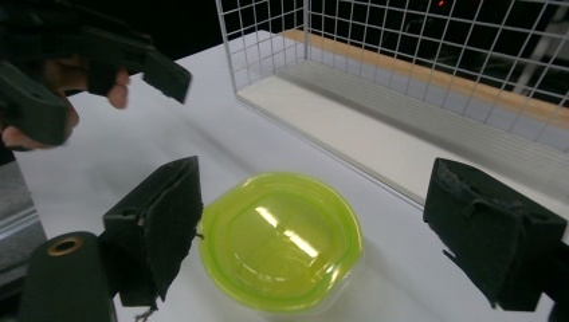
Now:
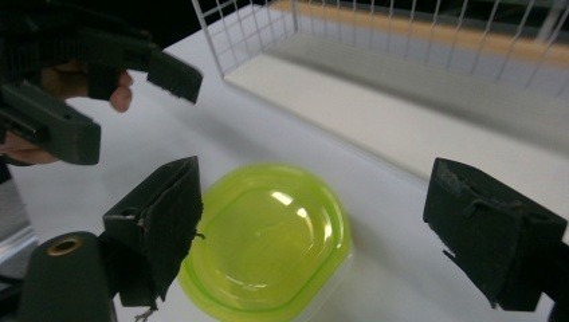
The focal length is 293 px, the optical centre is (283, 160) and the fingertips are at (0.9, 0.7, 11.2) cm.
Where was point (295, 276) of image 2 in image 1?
[311, 273]
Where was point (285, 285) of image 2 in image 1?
[301, 280]
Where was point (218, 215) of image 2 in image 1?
[240, 213]
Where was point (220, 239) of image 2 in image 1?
[241, 235]
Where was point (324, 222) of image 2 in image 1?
[337, 228]
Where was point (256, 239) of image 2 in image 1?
[275, 237]
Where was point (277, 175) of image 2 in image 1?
[295, 183]
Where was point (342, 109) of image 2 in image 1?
[347, 133]
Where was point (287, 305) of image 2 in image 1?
[304, 297]
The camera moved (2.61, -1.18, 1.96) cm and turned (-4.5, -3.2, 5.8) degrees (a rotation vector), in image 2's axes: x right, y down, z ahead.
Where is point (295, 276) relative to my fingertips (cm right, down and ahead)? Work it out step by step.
Match in image 1: (311, 273)
Lens distortion: small
With the camera's turn undone = (311, 273) rotated by (4.5, 3.2, -5.8) degrees = (337, 244)
Disparity in x = 337 - 295 = 42 px
Pixels from centre = 337 - 283 = 54 px
Depth = (focal length * move right - pixels from centre * move ahead) / disparity = (293 * 2.61 - 54 * 1.96) / 42 = (764.73 - 105.84) / 42 = 658.89 / 42 = 15.7 cm
Right of the camera = (x - centre x) * depth / focal length = (295 - 283) * 15.7 / 293 = 0.6 cm
Down from the camera = (y - centre y) * depth / focal length = (276 - 160) * 15.7 / 293 = 6.2 cm
Offset = (right, down, depth) - fingertips = (0.6, 6.2, 15.7) - (0.9, 0.7, 11.2) = (-0.3, 5.5, 4.5) cm
Would closing now pinch that exact spot? no
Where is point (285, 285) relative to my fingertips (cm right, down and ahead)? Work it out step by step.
Match in image 1: (301, 280)
Lens distortion: small
With the camera's turn undone = (301, 280) rotated by (4.5, 3.2, -5.8) degrees = (327, 251)
Disparity in x = 327 - 285 = 42 px
Pixels from centre = 327 - 283 = 44 px
Depth = (focal length * move right - pixels from centre * move ahead) / disparity = (293 * 2.61 - 44 * 1.96) / 42 = (764.73 - 86.24) / 42 = 678.49 / 42 = 16.2 cm
Right of the camera = (x - centre x) * depth / focal length = (285 - 283) * 16.2 / 293 = 0.1 cm
Down from the camera = (y - centre y) * depth / focal length = (285 - 160) * 16.2 / 293 = 6.9 cm
Offset = (right, down, depth) - fingertips = (0.1, 6.9, 16.2) - (0.9, 0.7, 11.2) = (-0.8, 6.2, 5.0) cm
Would closing now pinch that exact spot? no
